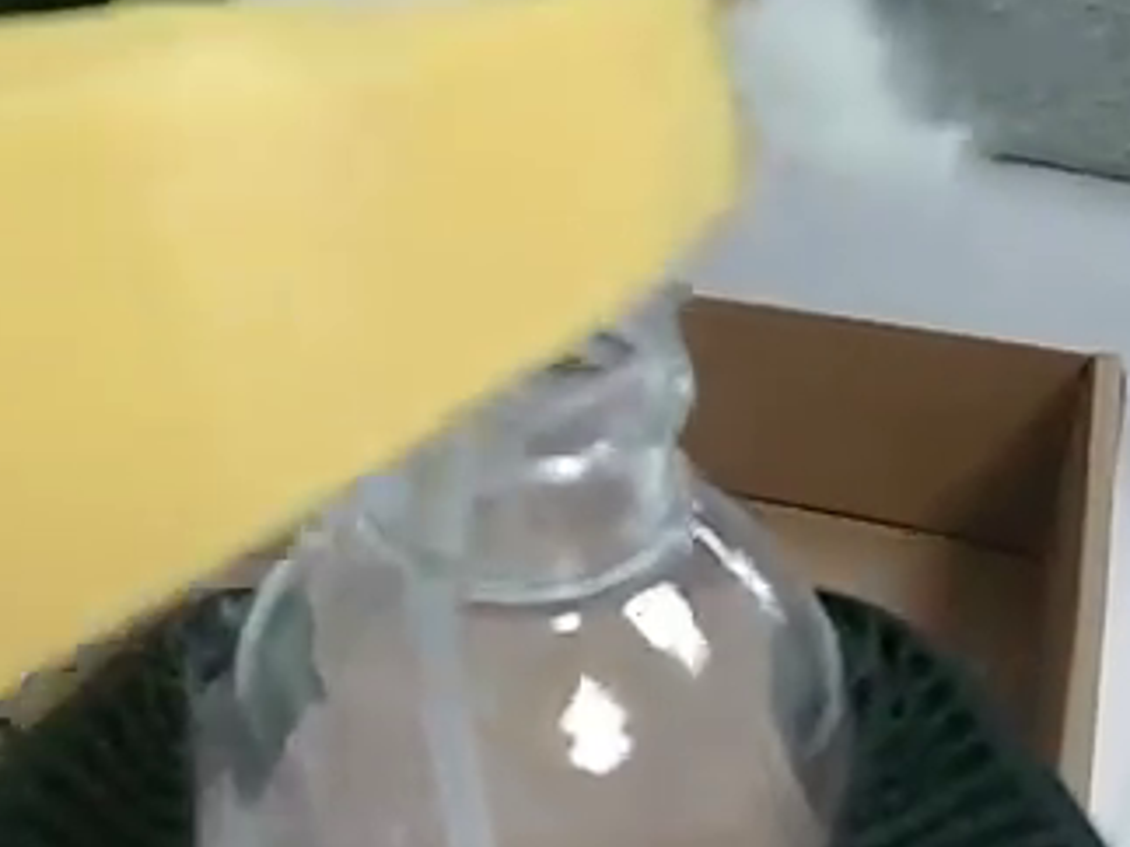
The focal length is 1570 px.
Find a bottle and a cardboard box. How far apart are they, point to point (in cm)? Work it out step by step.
Bottle: pixel (652, 694), depth ≈ 9.9 cm
Cardboard box: pixel (932, 470), depth ≈ 35.2 cm
Difference across the image ≈ 7.8 cm
Depth difference = 35.2 − 9.9 = 25.3 cm
Distance = √(difference across the image² + depth difference²) = √(7.8² + 25.3²) = 26.5 cm
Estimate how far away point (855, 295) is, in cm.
46.8
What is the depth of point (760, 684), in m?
0.10
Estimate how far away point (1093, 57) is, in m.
0.47
